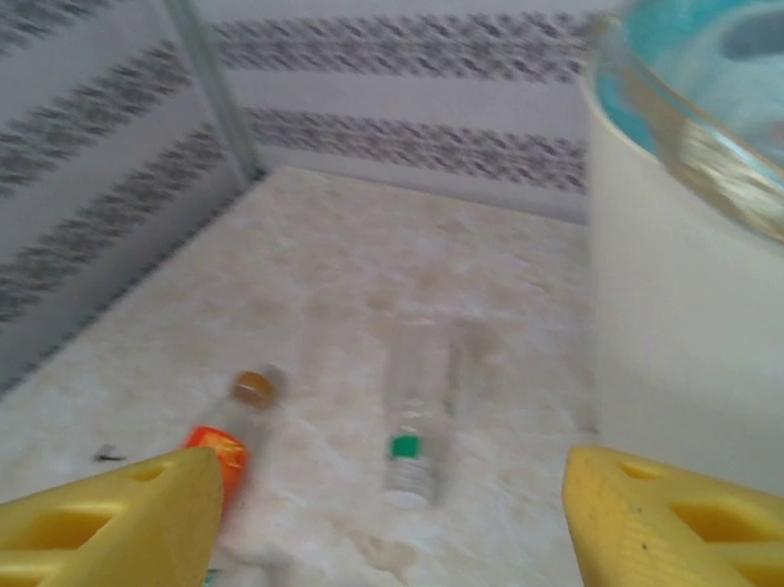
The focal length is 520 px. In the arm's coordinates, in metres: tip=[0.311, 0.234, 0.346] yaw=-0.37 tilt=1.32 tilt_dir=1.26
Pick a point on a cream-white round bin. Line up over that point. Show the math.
Cream-white round bin: pixel (702, 300)
Spot straight below the gripper: below the picture
Offset right in the picture ≈ 0.111 m
Offset up in the picture ≈ 0.102 m
Picture right, in the arm's axes = (cos(yaw), sin(yaw)) = (cos(-0.37), sin(-0.37)) = (0.932, -0.362)
Picture up, in the arm's axes = (-sin(yaw), cos(yaw)) = (0.362, 0.932)
Move = offset right · picture right + offset up · picture up = 0.111 · (0.932, -0.362) + 0.102 · (0.362, 0.932) = (0.140, 0.055) m
New position = tip + move = (0.311, 0.234) + (0.140, 0.055) = (0.451, 0.289) m
Length of the move = √(0.140² + 0.055²) = 0.150 m
Lined up already (within 0.02 m)? 0.150 ≥ 0.02, so no
